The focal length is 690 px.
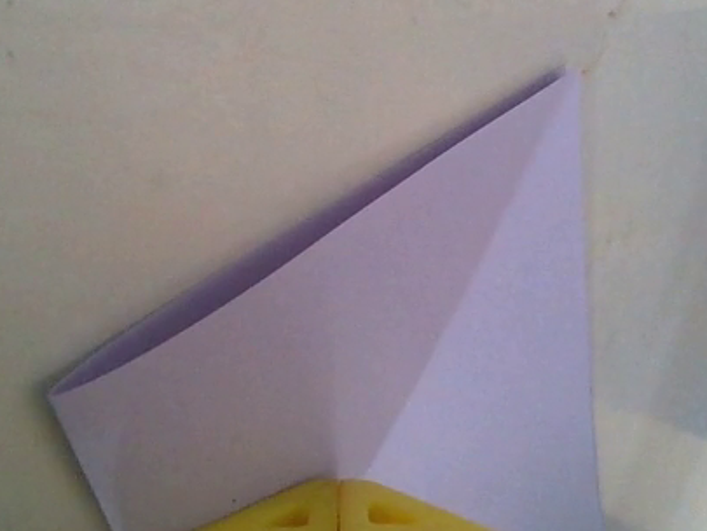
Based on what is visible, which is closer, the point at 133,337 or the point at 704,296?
the point at 133,337

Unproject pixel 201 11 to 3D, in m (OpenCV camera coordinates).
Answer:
(-0.015, -0.025, 0.067)

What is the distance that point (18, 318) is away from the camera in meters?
0.060

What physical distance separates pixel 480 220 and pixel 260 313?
0.044 metres

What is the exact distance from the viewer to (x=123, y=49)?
0.204 ft

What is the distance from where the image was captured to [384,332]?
3.82 inches

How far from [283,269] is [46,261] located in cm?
2.8

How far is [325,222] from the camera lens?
0.278 ft

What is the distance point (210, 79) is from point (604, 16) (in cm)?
8.5

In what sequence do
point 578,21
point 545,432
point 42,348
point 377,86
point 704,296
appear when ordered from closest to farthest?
point 42,348 < point 377,86 < point 578,21 < point 545,432 < point 704,296

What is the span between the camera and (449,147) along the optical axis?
3.90 inches

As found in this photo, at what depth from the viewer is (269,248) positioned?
79 mm

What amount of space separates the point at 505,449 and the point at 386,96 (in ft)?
0.235

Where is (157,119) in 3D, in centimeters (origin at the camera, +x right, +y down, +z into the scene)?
(-1.9, -1.4, 6.6)

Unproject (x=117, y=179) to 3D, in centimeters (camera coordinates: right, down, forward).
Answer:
(-2.2, -0.8, 6.4)

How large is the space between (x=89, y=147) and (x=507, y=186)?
0.070 m

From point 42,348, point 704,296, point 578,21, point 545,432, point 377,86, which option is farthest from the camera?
point 704,296

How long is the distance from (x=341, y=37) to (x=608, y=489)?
0.446ft

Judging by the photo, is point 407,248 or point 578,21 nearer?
point 407,248

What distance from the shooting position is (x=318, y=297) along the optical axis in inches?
3.40

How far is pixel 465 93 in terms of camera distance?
99 mm

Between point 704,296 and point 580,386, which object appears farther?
point 704,296

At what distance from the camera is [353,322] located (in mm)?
92
